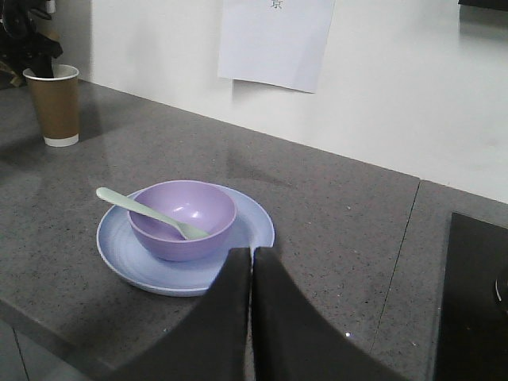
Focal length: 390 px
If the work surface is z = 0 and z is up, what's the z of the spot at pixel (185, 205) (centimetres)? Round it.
3 cm
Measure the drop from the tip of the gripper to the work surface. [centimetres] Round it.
26 cm
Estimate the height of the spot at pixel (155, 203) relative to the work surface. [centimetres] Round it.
4 cm
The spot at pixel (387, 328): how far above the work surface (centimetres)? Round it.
0 cm
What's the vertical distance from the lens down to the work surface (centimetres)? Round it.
35 cm
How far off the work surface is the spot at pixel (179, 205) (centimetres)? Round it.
3 cm
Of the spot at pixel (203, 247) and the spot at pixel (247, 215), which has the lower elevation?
the spot at pixel (247, 215)
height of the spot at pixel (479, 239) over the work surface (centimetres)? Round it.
0 cm
